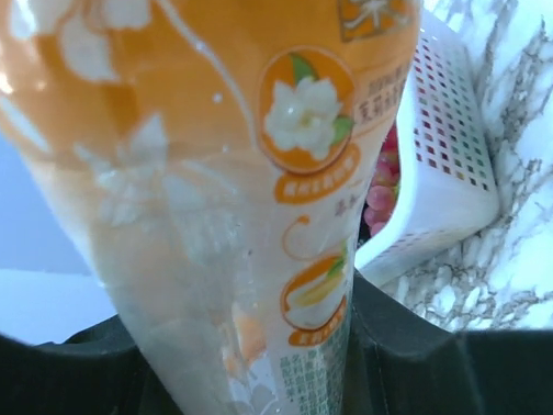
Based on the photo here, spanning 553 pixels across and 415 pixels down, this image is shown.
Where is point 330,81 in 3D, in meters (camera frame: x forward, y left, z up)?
(0.046, -0.006, 0.014)

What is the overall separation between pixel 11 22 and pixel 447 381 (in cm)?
5.3

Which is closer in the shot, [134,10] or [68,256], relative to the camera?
[134,10]

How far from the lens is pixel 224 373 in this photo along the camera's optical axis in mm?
66

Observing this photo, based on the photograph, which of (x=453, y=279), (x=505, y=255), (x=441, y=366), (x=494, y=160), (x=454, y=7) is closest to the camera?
(x=441, y=366)

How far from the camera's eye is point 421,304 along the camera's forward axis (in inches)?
15.40

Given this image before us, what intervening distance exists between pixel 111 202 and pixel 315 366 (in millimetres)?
41

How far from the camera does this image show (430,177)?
265 millimetres

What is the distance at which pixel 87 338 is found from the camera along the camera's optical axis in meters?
0.070

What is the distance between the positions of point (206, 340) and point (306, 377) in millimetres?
18

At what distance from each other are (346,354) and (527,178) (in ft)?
0.909

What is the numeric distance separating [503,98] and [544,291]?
0.153 metres

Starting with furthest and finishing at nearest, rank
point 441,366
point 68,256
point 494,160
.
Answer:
1. point 68,256
2. point 494,160
3. point 441,366

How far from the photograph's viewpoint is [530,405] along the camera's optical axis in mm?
33

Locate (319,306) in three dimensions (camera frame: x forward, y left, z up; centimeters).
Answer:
(6.3, -0.6, -1.4)

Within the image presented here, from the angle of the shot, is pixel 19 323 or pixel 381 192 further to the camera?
pixel 19 323

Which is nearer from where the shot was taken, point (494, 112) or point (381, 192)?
point (381, 192)

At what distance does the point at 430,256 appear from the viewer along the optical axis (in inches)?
14.91

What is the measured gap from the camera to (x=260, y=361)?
0.213ft

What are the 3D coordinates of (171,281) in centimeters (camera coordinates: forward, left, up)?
(5.7, 1.4, -1.0)

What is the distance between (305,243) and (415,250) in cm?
30.3

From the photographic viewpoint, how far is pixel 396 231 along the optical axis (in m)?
0.255

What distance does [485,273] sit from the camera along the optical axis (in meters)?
0.317
